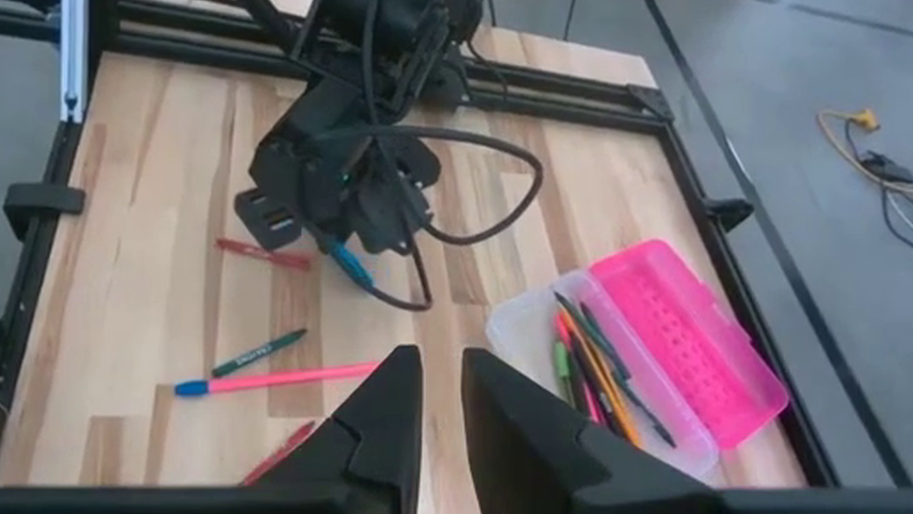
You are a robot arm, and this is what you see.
In gripper coordinates, the vertical delta from the gripper's pointing axis to the pink pencil seen at (195, 389) is 192 mm down.
To grasp the pink pencil seen at (195, 389), the jaws have to slide left.
Counting only the direction the gripper points, the pink pencil seen at (195, 389) is ahead of the jaw tips by 296 mm.
